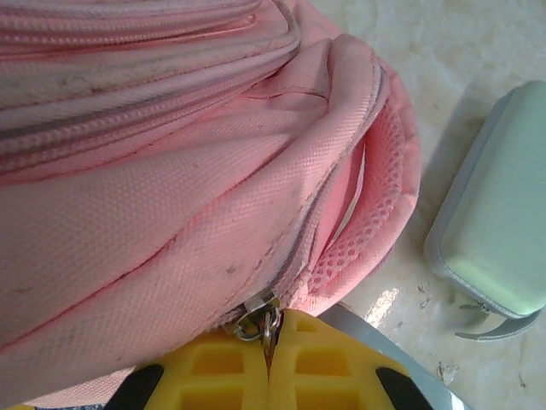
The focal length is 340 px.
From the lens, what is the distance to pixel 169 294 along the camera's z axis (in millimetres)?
67

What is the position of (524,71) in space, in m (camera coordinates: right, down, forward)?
(0.242, -0.129, 0.313)

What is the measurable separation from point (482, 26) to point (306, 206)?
34.0 centimetres

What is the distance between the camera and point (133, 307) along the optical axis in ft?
0.21

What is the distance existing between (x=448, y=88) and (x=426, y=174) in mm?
88

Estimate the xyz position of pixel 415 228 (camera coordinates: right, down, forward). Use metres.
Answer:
(0.108, 0.015, 0.243)

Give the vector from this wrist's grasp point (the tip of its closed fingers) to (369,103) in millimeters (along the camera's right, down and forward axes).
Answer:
(33, -69, 18)

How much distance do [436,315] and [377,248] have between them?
0.484 feet

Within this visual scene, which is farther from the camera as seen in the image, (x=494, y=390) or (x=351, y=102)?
(x=494, y=390)

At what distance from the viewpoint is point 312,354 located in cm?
7.1

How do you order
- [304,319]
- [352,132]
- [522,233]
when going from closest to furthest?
[304,319]
[352,132]
[522,233]

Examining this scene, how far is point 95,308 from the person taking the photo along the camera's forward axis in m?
0.06

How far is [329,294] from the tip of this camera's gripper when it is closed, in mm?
29

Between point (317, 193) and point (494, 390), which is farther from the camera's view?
point (494, 390)

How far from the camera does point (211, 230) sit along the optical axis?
0.07m

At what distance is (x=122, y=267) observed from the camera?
0.06m

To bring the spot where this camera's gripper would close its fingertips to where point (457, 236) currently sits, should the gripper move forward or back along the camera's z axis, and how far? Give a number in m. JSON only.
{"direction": "forward", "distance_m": 0.115}

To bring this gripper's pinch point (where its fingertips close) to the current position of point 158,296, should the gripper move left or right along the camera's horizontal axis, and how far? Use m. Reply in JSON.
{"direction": "left", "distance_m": 0.022}

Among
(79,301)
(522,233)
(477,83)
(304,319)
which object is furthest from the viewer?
(477,83)

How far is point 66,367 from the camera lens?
0.06 m

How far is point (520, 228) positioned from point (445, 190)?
58mm

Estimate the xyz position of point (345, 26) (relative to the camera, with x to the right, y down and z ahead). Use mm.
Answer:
(65, -150, 277)

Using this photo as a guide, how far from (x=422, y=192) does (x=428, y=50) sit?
0.14m

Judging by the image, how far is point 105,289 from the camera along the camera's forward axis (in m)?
0.06

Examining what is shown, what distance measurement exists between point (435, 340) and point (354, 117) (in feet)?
0.61

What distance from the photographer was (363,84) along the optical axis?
0.11 m

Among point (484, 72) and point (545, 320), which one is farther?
point (484, 72)
